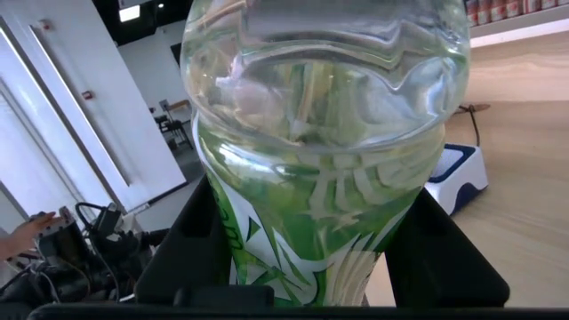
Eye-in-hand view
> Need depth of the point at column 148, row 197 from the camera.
~333 centimeters
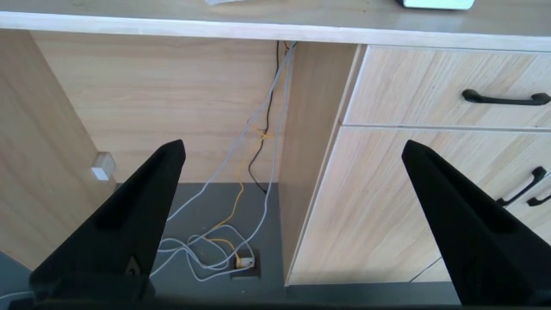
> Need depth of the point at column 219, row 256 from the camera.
~112 centimeters
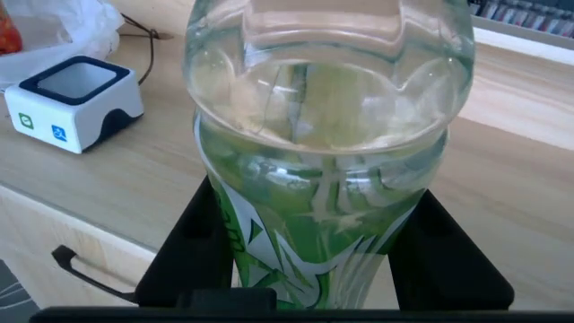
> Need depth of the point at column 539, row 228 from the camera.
~39 centimeters
